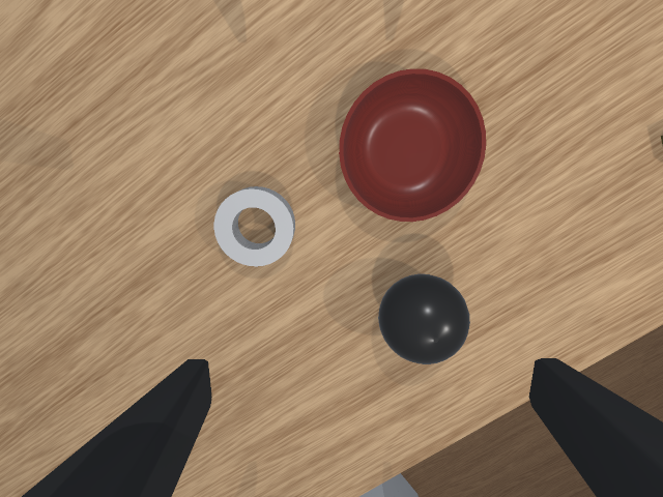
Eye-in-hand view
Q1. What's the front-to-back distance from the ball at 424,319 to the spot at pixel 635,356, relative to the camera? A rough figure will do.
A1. 117 cm

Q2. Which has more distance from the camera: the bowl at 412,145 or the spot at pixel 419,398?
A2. The spot at pixel 419,398

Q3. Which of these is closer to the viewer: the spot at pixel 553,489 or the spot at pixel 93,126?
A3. The spot at pixel 93,126

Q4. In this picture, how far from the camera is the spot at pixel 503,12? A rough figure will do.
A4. 25 cm

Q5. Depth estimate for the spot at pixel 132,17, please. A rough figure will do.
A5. 25 cm

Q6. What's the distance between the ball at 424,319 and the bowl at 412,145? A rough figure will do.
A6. 13 cm

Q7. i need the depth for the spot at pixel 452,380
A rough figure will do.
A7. 33 cm

